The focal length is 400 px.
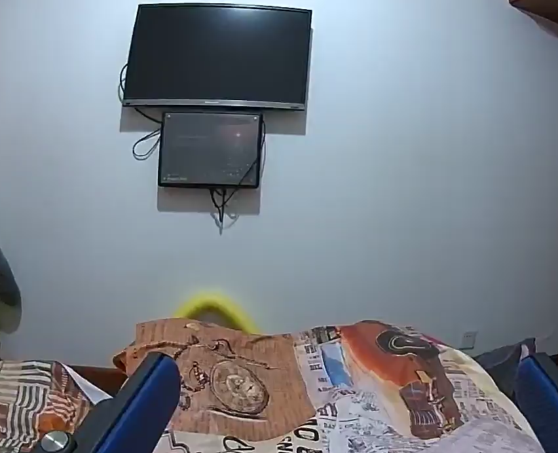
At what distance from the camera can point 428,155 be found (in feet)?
5.474

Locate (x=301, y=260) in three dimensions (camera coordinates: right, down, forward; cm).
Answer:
(9.2, 13.8, 164.6)

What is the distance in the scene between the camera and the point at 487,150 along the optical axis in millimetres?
1700

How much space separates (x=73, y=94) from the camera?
4.882 ft

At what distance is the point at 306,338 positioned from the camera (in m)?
1.053

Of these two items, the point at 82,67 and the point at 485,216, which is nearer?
the point at 82,67

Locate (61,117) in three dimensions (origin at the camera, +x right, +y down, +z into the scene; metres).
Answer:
(-0.939, -0.459, 1.490)

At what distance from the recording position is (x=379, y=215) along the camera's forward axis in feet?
5.464

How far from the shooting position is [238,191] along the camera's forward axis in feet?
5.242

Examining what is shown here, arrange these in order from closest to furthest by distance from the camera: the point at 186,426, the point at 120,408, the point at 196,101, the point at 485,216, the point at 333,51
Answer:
the point at 120,408 → the point at 186,426 → the point at 196,101 → the point at 333,51 → the point at 485,216

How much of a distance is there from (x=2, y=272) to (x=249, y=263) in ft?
3.532

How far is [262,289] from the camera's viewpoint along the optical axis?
5.373ft

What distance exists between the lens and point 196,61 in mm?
1461

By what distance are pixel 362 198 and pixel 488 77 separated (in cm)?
89.6

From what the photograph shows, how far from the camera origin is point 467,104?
1.670 meters

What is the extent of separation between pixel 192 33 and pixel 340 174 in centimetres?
84.7

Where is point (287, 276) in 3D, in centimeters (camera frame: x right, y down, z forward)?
(3.5, 20.5, 164.6)

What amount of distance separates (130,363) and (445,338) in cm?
151.8

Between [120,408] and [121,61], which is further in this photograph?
[121,61]

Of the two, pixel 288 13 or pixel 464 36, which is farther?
pixel 464 36

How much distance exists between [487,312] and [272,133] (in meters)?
1.336

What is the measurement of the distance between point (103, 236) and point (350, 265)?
1043 mm

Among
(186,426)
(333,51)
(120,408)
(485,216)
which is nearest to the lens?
(120,408)
